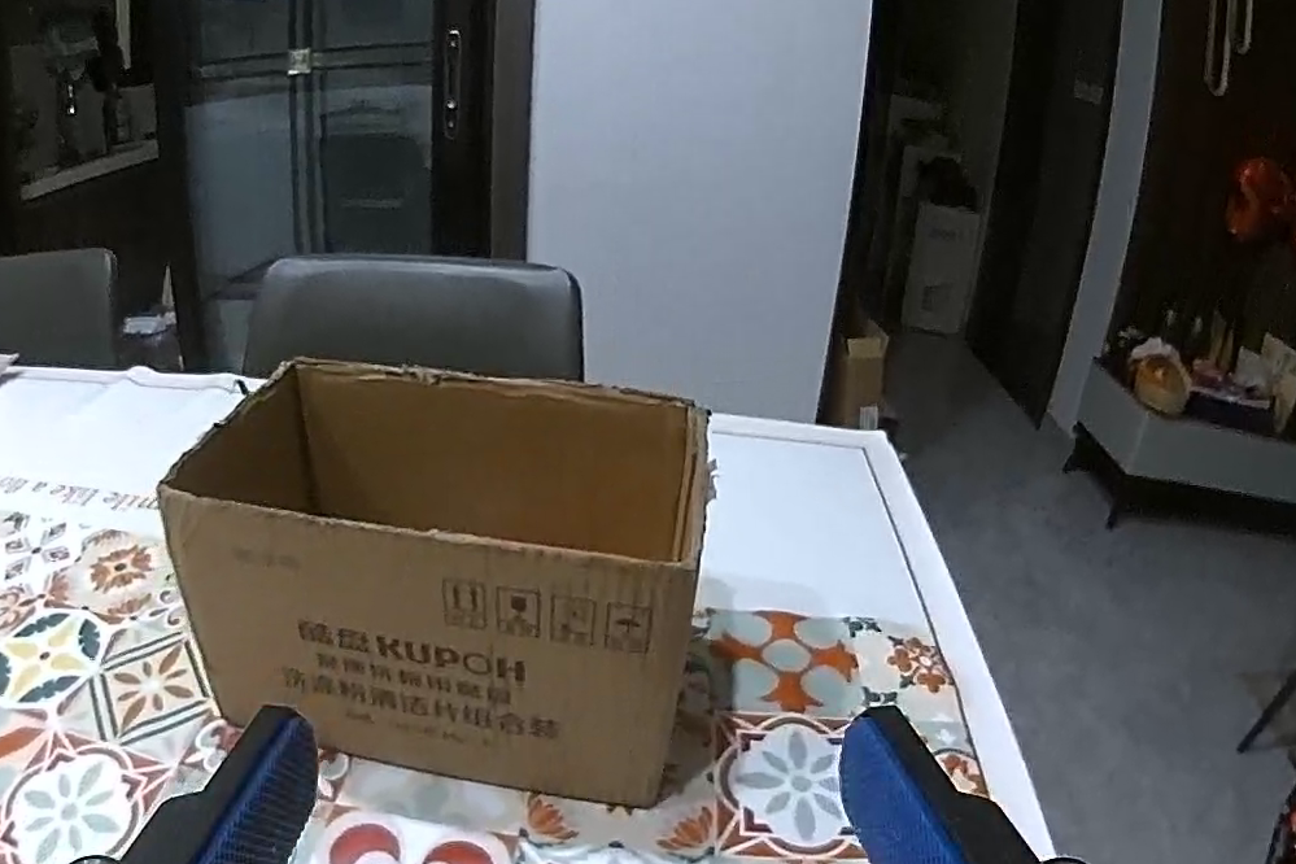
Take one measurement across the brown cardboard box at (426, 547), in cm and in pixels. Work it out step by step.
True size ~ 20.4 cm
Edges: (397, 762), (451, 375)
Size in pixels = sqrt((451 - 397)**2 + (762 - 375)**2) = 391 px
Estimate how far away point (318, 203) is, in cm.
157.2
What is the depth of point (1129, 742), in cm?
129.8
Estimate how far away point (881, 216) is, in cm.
341.4
